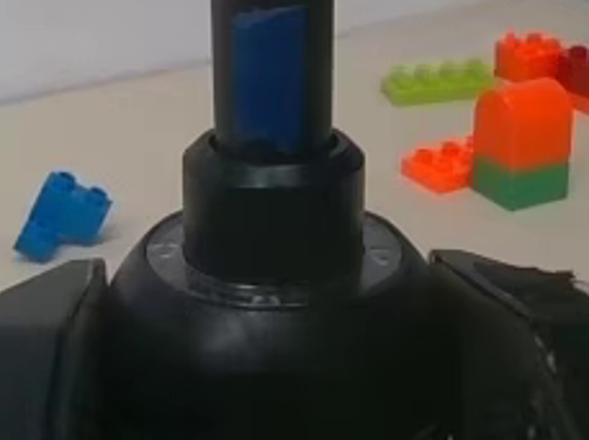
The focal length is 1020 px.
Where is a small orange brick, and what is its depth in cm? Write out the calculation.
Location: (438, 168)
Edges: (402, 164), (471, 164)
Apparent span = 471 - 402 = 69 px
True span: about 3.3 cm
Distance = focal length * true span / apparent span = 1020 * 3.3 / 69 = 48.8 cm
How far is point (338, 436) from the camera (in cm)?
8.3
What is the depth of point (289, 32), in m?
0.080
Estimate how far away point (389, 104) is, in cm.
59.6
